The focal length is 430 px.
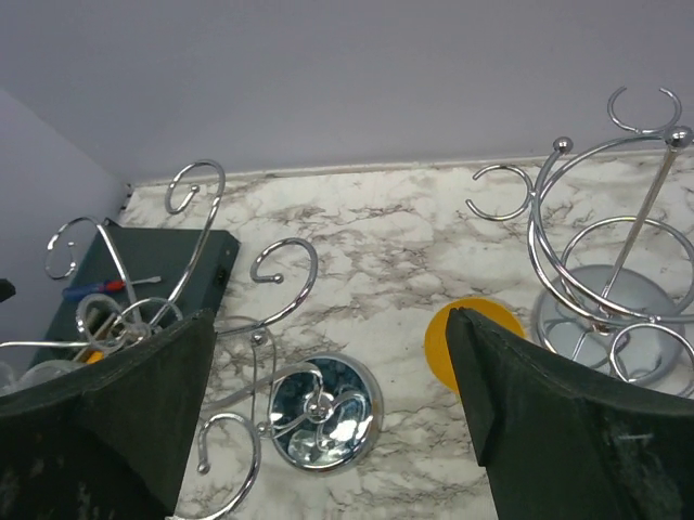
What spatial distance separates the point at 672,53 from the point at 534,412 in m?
0.54

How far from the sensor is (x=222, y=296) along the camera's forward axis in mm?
665

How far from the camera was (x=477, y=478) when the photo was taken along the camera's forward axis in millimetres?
451

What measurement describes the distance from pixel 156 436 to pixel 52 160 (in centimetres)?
85.0

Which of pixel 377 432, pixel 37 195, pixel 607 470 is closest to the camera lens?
pixel 607 470

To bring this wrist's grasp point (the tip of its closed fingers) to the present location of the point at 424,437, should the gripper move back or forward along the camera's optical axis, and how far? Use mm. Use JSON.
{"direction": "forward", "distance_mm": 336}

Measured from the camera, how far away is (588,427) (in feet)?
0.21

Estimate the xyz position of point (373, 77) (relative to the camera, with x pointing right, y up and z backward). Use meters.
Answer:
(0.030, 0.239, -0.544)

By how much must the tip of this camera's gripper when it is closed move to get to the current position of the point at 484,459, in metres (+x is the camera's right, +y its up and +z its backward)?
(0.043, -0.036, 0.030)

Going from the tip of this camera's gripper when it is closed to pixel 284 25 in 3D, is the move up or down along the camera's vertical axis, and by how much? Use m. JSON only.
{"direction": "up", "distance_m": 0.301}

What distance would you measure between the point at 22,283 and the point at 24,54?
36.2cm

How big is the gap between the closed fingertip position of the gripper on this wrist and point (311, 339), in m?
0.45

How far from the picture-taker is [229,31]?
1.706 ft

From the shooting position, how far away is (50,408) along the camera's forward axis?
2.71 inches

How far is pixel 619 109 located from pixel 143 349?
0.60 m

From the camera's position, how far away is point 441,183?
0.63m

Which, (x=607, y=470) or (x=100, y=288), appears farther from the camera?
(x=100, y=288)

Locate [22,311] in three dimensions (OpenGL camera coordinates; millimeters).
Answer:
(-557, -82, -712)

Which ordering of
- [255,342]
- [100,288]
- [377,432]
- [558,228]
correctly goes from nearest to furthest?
1. [377,432]
2. [558,228]
3. [255,342]
4. [100,288]

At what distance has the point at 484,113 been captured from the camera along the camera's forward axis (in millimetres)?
563

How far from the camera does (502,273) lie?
21.37 inches

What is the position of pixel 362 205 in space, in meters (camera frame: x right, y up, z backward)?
(0.019, 0.090, -0.661)

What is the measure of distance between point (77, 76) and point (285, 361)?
0.53 meters

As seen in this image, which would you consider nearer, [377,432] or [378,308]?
[377,432]

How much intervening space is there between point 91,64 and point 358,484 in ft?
2.22

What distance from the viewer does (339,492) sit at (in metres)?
0.49

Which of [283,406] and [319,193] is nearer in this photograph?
[283,406]
